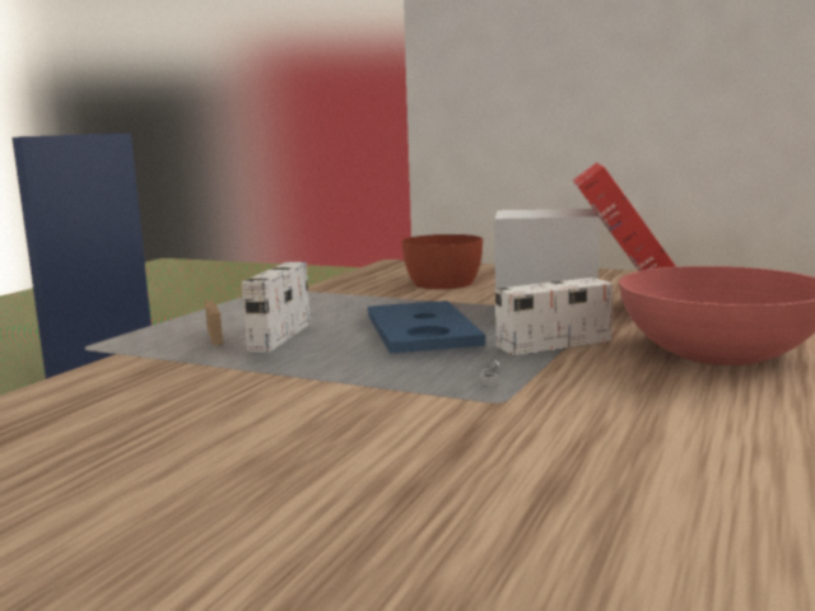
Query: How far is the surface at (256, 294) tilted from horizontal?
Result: 90°
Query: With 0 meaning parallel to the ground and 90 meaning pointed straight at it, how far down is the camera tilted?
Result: 13°
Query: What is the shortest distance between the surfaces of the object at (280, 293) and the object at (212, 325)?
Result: 4cm
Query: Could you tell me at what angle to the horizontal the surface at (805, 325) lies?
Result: 66°
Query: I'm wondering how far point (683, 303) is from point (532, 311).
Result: 13cm
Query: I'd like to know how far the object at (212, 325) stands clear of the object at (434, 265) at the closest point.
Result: 27cm
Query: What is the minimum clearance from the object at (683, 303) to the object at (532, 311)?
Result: 1cm
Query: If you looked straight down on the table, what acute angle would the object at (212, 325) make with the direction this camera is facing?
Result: 18°
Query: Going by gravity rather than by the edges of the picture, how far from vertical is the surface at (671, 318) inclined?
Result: 20°
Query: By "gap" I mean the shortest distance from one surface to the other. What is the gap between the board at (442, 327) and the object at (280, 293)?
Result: 6cm
